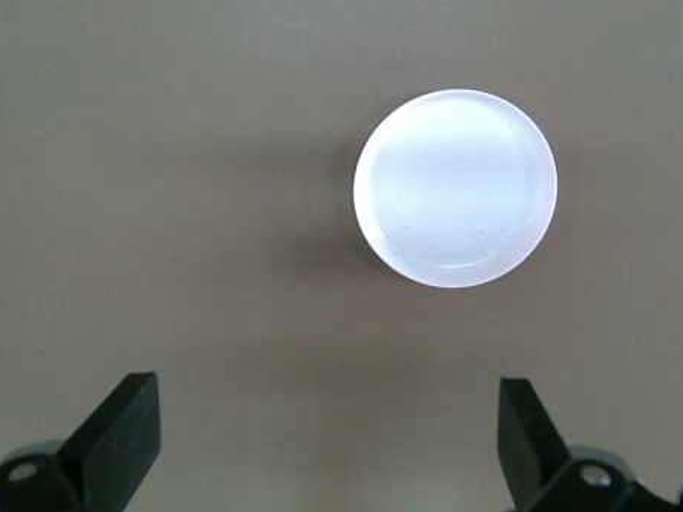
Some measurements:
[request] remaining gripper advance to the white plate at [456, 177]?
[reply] 14.8 inches.
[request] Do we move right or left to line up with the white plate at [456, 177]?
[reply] Right.
